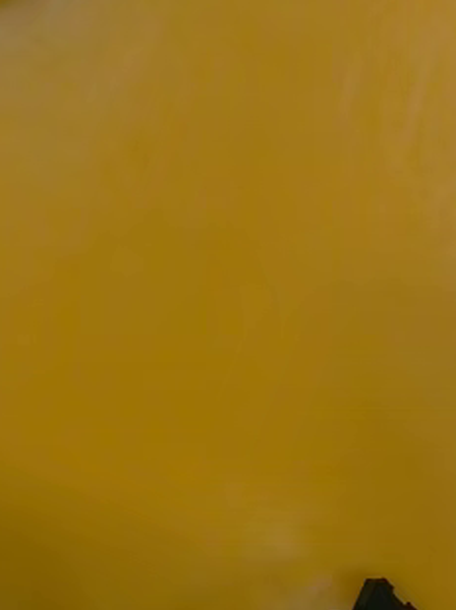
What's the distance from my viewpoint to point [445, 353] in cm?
~9.5 cm

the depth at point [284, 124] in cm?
~8.9 cm

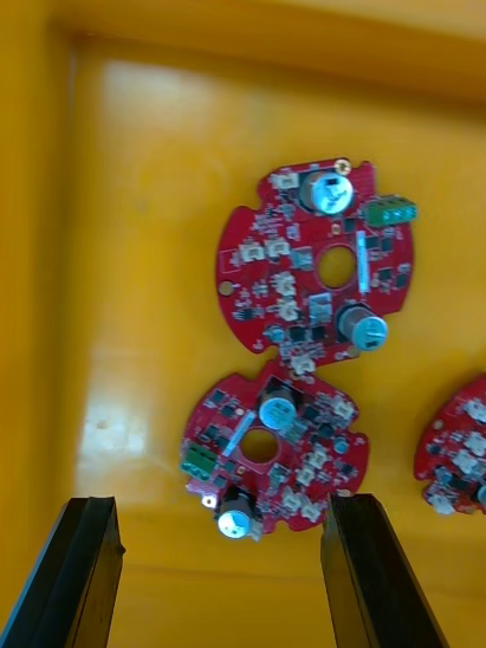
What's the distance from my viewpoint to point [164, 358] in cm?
~22.3 cm

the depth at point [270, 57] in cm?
~16.8 cm

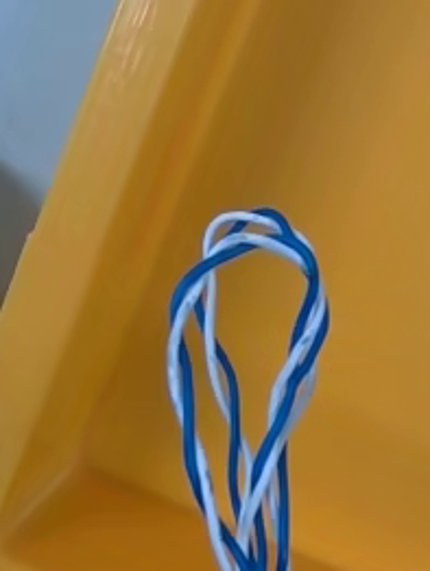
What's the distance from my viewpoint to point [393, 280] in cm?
~25.6 cm

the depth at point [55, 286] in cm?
~20.1 cm

